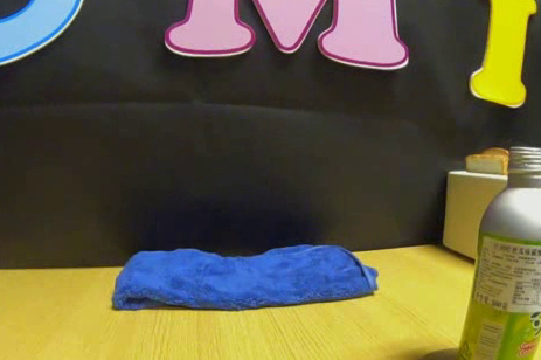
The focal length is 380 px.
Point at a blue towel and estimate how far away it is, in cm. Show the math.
Position in the image: (195, 278)
Opposite edges: (116, 282), (376, 274)
Apparent span = √((376 − 116)² + (282 − 274)²) = 260 px
True span ≈ 33.4 cm
Depth = focal length × true span / apparent span = 380 × 33.4 / 260 = 48.8 cm
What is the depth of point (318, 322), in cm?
39.5
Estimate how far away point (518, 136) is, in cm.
65.2
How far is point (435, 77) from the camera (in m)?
0.585
